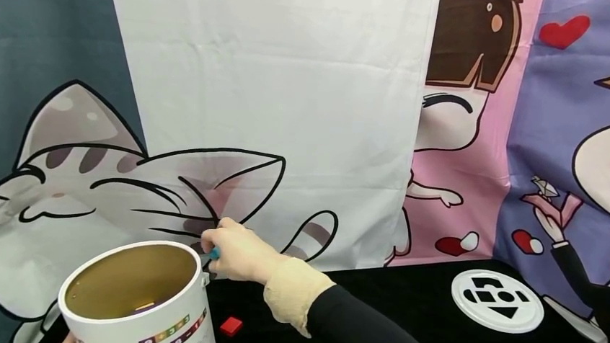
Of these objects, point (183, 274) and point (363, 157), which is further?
point (363, 157)

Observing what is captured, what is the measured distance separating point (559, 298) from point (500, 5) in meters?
0.644

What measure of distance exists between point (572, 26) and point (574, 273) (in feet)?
1.594

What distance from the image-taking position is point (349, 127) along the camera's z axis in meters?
0.630

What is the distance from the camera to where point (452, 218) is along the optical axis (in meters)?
0.771

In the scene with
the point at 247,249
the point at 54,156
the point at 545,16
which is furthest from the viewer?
the point at 54,156

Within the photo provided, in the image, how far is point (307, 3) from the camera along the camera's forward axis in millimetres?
529

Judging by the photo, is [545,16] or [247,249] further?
[545,16]

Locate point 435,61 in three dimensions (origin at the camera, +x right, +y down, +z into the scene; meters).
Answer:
(0.235, -0.220, 0.589)

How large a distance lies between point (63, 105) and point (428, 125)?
0.651 m

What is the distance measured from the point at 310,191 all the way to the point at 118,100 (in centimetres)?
38.3

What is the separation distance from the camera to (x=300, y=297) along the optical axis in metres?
0.376

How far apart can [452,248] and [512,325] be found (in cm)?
22.0

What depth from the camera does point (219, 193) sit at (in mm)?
678

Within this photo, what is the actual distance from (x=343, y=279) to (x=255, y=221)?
285 millimetres

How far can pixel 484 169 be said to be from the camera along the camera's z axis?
0.673 m

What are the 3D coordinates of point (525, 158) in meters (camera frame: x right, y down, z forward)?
(0.450, -0.030, 0.652)

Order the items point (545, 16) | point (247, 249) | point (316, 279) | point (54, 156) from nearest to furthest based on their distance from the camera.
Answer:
point (316, 279) < point (247, 249) < point (545, 16) < point (54, 156)

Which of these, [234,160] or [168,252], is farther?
[234,160]

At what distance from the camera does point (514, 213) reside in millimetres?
731

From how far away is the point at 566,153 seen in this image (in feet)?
1.895

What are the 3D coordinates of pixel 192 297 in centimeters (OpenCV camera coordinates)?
(-16.0, 20.0, 49.5)

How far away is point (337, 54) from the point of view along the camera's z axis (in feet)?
1.872
